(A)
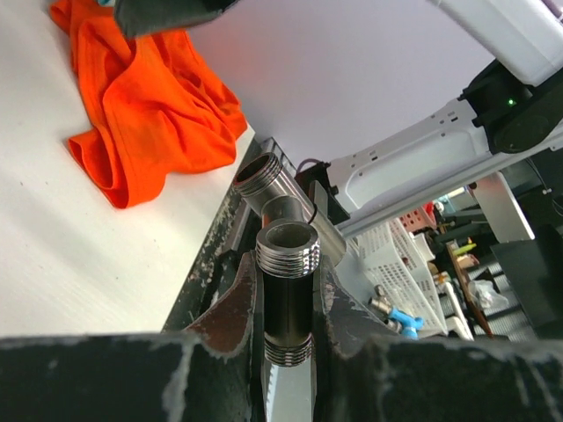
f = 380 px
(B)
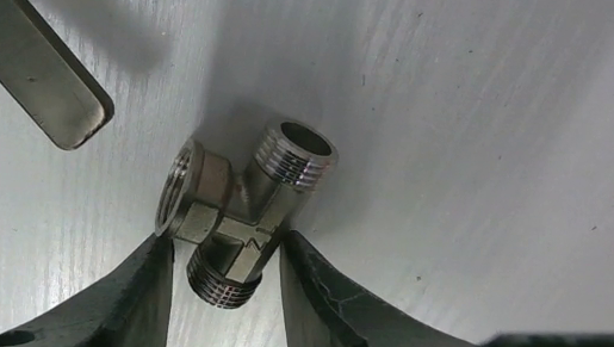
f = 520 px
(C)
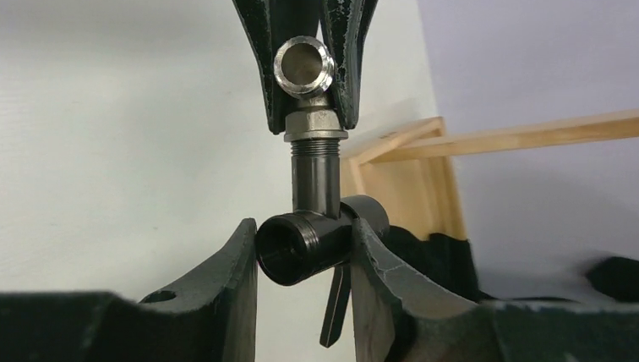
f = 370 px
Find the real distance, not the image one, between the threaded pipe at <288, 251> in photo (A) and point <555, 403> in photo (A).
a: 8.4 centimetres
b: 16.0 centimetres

a

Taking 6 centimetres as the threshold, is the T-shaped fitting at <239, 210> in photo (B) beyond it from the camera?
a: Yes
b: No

a

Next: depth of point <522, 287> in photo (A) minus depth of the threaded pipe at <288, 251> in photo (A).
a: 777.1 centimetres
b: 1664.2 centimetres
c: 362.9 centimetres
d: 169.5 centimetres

c

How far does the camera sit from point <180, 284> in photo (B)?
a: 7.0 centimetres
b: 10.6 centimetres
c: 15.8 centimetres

c

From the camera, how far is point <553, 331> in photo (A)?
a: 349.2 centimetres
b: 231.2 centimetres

a

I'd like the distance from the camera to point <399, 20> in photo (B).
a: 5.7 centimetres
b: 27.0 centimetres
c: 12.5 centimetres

c

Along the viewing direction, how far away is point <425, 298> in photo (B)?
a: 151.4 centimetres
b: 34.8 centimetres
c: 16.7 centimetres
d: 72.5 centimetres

c

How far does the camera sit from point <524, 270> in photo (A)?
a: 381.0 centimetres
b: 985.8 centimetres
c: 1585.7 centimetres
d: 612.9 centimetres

a

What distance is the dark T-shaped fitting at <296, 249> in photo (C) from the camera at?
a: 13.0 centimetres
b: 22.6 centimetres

a

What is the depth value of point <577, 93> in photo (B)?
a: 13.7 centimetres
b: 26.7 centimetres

a

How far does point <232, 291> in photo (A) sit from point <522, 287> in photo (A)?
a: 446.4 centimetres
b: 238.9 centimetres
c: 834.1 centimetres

a

